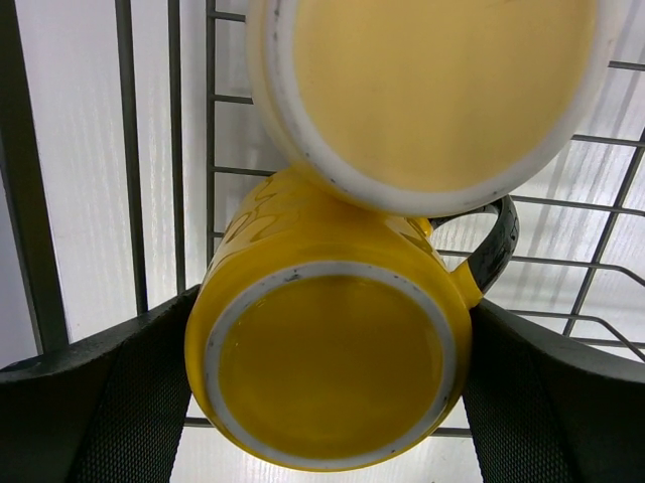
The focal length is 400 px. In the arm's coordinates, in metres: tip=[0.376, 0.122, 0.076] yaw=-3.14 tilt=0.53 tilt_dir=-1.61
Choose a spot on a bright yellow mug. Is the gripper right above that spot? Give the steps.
Bright yellow mug: at (328, 332)
Where the gripper would land: (323, 292)
Error right in the image ≈ 0.001 m
Error up in the image ≈ 0.014 m (measured parallel to the ground, though from here the point appears below the landing spot)
Image right, in the arm's axes = (cos(yaw), sin(yaw)) = (cos(-3.14), sin(-3.14)) = (-1.000, -0.002)
Image up, in the arm's axes = (-sin(yaw), cos(yaw)) = (0.002, -1.000)
Move = error right · image right + error up · image up = 0.001 · (-1.000, -0.002) + 0.014 · (0.002, -1.000) = (-0.001, -0.014) m
Target = tip + move = (0.376, 0.122) + (-0.001, -0.014) = (0.375, 0.108) m
Length of the move = √((-0.001)² + (-0.014)²) = 0.014 m
Lined up (within 0.02 m)? 0.014 < 0.02, so yes
